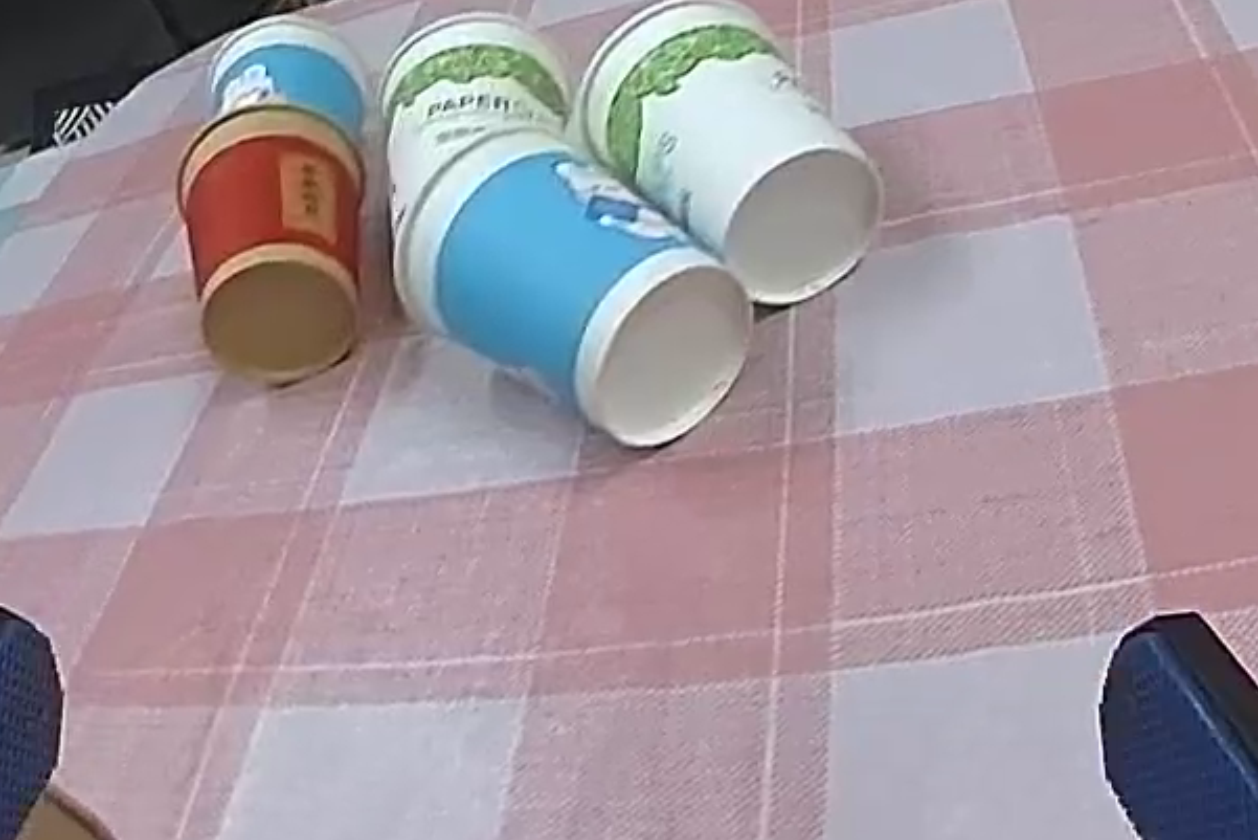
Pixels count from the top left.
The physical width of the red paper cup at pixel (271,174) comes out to 6.0 centimetres.
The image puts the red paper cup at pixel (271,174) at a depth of 43.8 centimetres.
